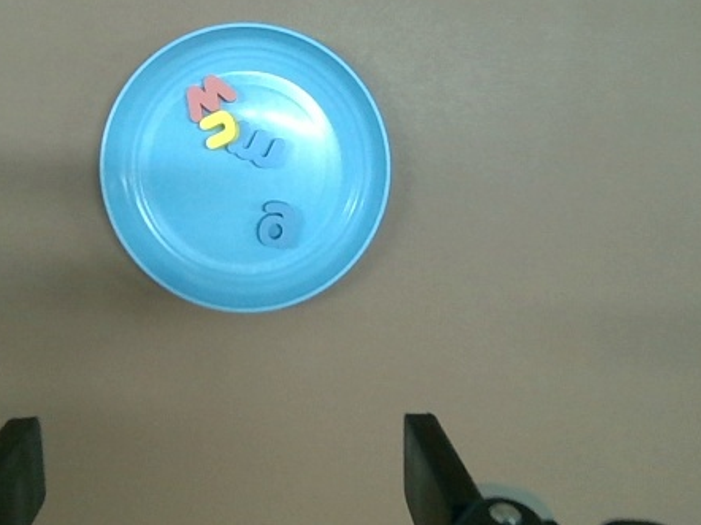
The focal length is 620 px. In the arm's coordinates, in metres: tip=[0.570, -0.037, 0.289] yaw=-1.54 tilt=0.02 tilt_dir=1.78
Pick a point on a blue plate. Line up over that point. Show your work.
Blue plate: at (249, 222)
Going straight down, the gripper lands at: (253, 237)
Gap right in the picture ≈ -0.002 m
Gap up in the picture ≈ 0.010 m
Picture right, in the arm's axes = (cos(yaw), sin(yaw)) = (cos(-1.54), sin(-1.54)) = (0.031, -1.000)
Picture up, in the arm's axes = (-sin(yaw), cos(yaw)) = (1.000, 0.031)
Move = gap right × picture right + gap up × picture up = -0.002 × (0.031, -1.000) + 0.010 × (1.000, 0.031) = (0.010, 0.002) m
New position = tip + move = (0.570, -0.037) + (0.010, 0.002) = (0.580, -0.035) m
Distance to move = √(0.010² + 0.002²) = 0.010 m
Lined up before the move (within 0.02 m)? 0.010 < 0.02, so yes
